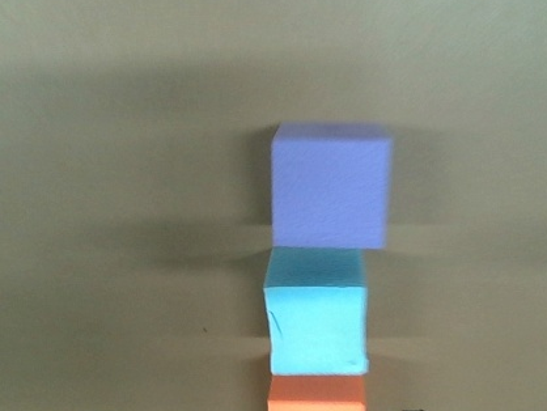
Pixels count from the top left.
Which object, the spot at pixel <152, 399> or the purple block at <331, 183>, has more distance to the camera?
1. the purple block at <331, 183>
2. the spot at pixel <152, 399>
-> 2
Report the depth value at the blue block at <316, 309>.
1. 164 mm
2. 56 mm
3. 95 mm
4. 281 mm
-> 4
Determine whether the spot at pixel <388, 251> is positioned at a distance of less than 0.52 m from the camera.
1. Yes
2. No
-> 1
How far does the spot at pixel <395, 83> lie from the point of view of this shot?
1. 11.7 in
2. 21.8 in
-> 1
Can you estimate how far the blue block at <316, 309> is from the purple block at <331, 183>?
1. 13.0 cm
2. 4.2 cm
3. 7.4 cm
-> 3
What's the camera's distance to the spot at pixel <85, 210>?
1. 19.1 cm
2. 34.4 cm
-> 2
